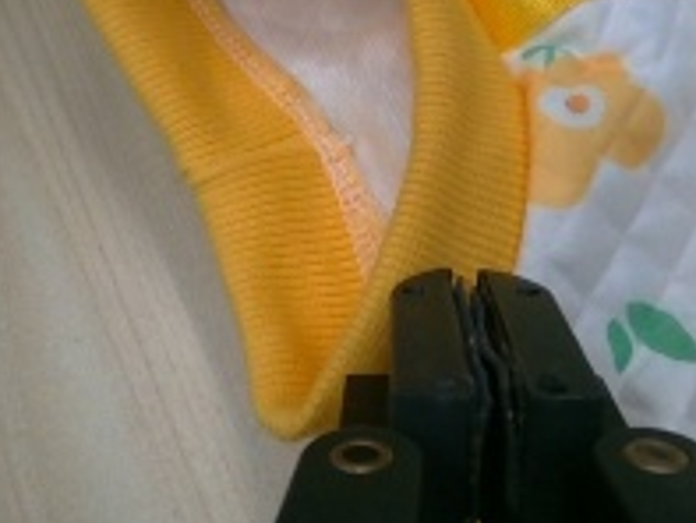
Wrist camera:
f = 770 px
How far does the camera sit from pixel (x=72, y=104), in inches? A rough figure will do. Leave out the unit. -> 7
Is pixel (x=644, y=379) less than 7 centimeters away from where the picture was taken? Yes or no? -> no
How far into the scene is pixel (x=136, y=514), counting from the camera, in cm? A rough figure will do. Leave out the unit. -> 14
